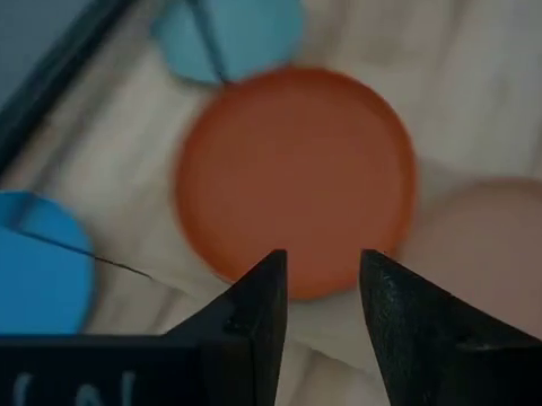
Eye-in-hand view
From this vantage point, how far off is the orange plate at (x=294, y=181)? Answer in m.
0.311
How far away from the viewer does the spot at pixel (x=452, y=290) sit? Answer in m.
0.300
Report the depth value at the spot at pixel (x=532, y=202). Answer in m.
0.312
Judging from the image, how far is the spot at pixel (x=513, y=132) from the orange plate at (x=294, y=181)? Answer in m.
0.263
